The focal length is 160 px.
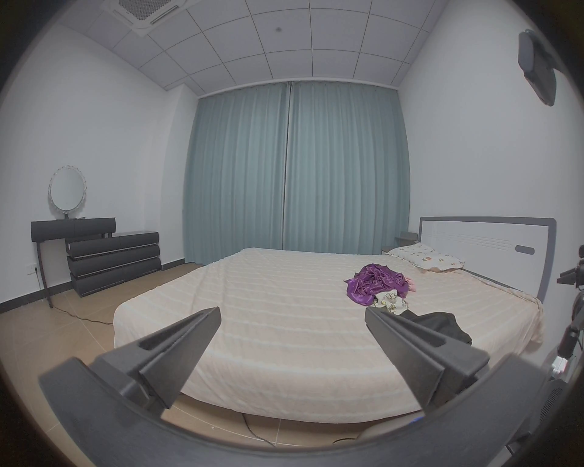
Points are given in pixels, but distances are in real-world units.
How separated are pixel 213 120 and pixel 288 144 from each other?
1344 mm

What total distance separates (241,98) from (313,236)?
2.387 metres

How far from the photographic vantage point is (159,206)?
1.755 m

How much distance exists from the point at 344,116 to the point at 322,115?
0.981 ft

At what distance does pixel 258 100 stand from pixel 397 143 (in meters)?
2.097

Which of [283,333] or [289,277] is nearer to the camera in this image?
[283,333]

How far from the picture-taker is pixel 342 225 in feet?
6.395

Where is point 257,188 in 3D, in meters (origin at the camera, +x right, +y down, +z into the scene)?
(-0.446, -0.596, 2.034)

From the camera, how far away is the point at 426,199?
57.46 inches

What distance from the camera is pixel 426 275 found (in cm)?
87.8

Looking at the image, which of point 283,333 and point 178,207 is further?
point 178,207

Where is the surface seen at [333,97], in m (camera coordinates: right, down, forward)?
(0.610, -1.959, 1.785)

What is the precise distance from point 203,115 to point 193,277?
106.78 inches

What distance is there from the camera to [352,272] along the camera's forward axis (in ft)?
3.415

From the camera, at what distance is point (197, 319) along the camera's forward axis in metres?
0.066

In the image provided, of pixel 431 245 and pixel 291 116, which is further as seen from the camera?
pixel 291 116

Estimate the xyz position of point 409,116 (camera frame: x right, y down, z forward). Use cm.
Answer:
(162.8, -161.1, 153.1)

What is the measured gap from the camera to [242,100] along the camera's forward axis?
1.940 m

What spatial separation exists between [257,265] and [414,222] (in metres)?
1.946

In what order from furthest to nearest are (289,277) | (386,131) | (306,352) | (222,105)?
1. (222,105)
2. (386,131)
3. (289,277)
4. (306,352)

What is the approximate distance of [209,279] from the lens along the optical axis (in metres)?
0.784

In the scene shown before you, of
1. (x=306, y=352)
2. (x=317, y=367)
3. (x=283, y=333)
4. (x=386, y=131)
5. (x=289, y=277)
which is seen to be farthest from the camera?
(x=386, y=131)

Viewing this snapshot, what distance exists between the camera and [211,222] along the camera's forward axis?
2.153m
